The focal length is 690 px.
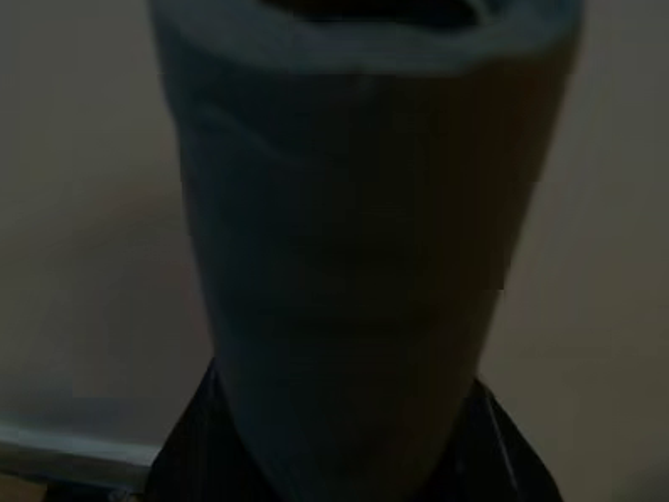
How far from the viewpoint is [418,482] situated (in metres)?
0.07

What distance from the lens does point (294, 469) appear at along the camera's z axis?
0.217 ft

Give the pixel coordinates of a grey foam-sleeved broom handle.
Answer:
(356,213)

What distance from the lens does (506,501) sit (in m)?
0.07

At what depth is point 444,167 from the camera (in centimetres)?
6.1

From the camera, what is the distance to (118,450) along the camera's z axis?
0.63 meters

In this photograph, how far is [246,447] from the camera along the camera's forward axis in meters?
0.07

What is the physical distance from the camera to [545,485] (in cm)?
6.9
